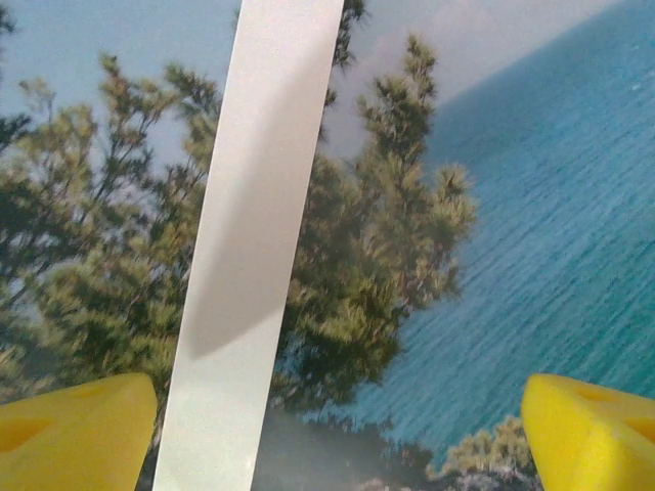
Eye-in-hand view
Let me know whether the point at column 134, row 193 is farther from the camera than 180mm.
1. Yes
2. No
2. No
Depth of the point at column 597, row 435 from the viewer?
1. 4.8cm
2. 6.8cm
2. 6.8cm
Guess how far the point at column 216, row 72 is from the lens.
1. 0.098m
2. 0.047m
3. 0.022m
1. 0.098m
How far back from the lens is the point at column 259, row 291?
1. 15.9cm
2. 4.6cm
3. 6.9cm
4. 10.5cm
4. 10.5cm
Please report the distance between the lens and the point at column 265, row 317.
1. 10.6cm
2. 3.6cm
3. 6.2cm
1. 10.6cm
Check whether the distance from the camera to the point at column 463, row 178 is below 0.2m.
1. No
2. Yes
2. Yes
